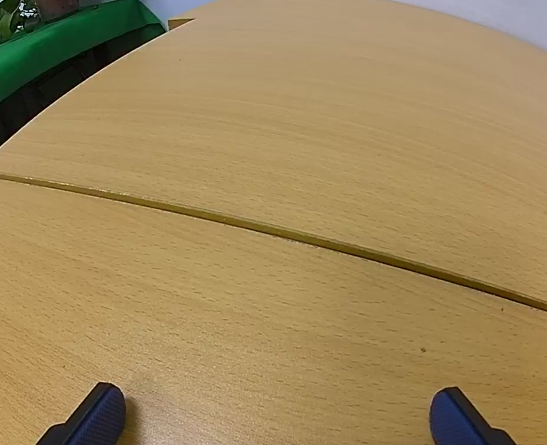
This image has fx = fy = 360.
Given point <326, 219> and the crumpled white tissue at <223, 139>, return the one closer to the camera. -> no crumpled white tissue in view
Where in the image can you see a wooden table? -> <303, 137>
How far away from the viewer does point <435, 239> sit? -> 13.6 centimeters
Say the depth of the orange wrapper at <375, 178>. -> no orange wrapper visible
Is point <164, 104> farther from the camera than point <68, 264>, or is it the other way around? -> point <164, 104>
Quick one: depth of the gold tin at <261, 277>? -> not in view
